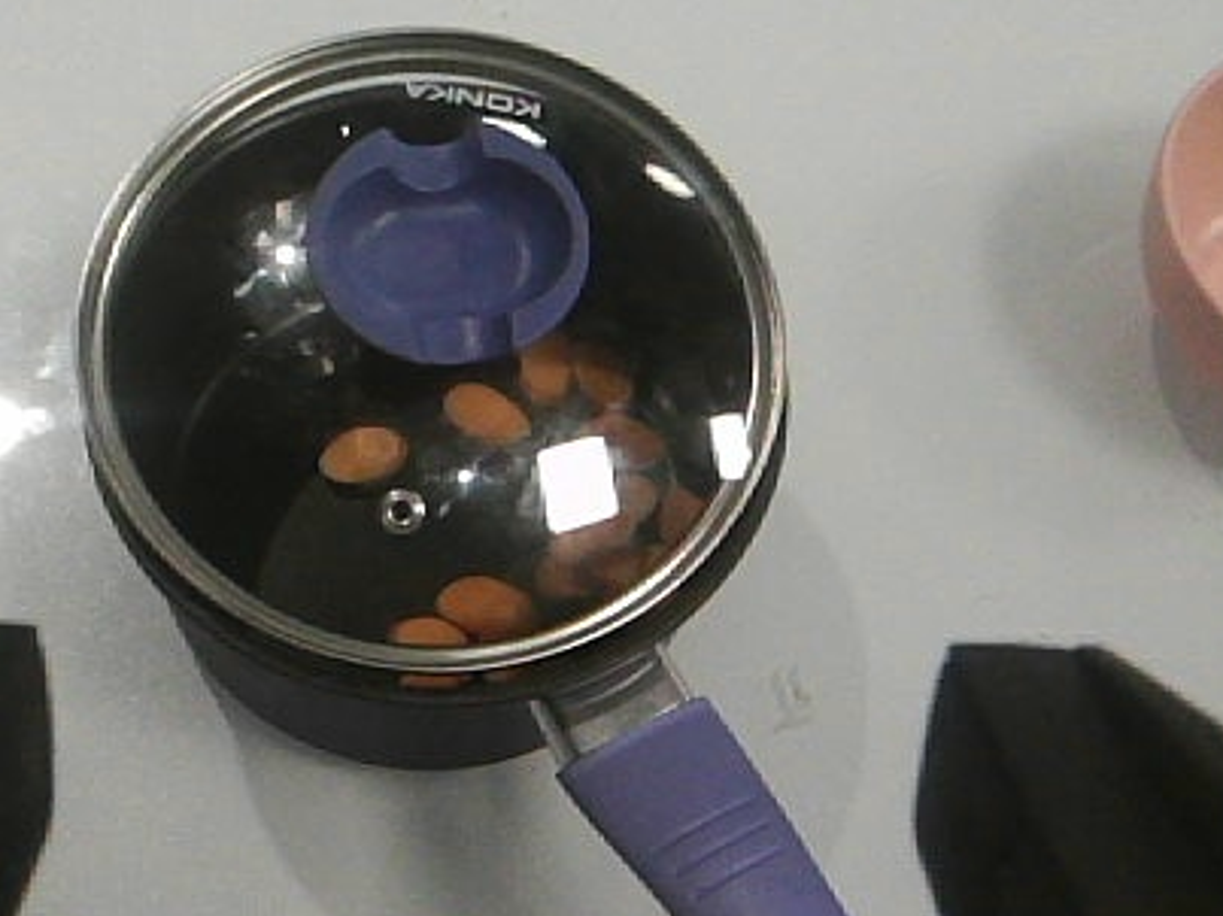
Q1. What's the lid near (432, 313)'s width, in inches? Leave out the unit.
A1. 6.7

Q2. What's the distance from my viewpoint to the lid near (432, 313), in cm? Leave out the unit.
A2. 31.4

